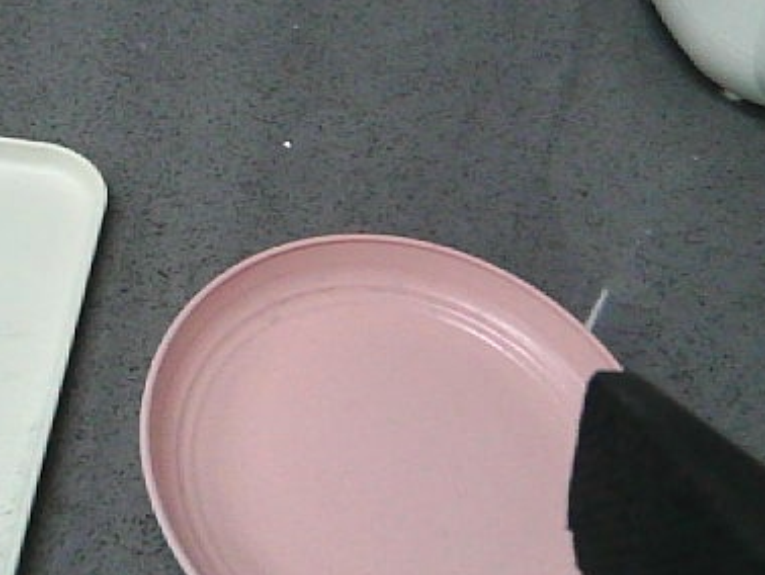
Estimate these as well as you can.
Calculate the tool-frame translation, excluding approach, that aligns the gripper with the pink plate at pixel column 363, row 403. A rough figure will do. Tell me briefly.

Go 33 mm to the right and 153 mm down.

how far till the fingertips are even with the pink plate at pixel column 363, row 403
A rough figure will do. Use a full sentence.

The approach depth from the fingertips to the pink plate at pixel column 363, row 403 is about 243 mm.

